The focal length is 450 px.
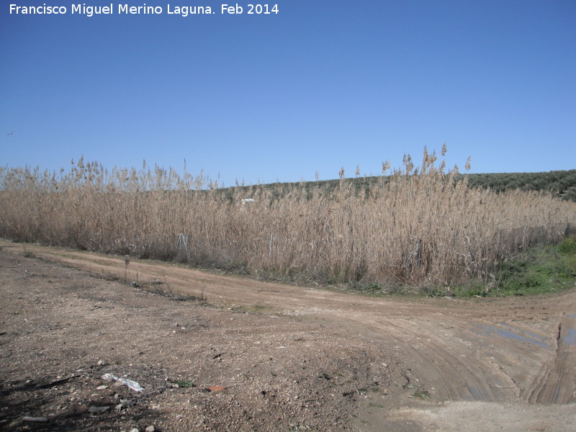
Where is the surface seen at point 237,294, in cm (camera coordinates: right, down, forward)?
(-108, 167, 951)

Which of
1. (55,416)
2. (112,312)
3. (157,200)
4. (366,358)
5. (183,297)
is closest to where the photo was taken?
(55,416)

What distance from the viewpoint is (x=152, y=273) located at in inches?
461

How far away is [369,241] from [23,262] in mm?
8840

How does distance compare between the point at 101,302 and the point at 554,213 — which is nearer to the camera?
the point at 101,302

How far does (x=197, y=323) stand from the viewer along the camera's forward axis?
648 cm

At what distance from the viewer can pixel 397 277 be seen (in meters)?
10.9

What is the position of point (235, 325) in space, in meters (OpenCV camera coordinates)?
(-0.76, 1.59, 6.53)

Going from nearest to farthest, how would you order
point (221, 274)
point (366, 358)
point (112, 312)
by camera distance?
point (366, 358)
point (112, 312)
point (221, 274)

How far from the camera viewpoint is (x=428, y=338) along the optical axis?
6.42 meters

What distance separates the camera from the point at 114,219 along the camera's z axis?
16297 mm

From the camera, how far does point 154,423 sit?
348 cm

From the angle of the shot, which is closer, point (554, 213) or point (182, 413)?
point (182, 413)

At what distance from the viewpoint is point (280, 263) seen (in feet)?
40.8

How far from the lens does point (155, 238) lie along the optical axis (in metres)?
15.0

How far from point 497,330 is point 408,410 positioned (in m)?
3.59

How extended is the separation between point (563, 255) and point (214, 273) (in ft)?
37.0

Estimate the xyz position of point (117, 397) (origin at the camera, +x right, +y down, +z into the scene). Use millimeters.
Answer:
(-1454, 1553, 3834)

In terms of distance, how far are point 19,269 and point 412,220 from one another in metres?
9.25

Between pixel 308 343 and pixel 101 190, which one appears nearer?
pixel 308 343

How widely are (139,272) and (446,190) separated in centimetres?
835

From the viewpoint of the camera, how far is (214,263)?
13391mm

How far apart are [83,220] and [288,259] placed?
29.6 feet
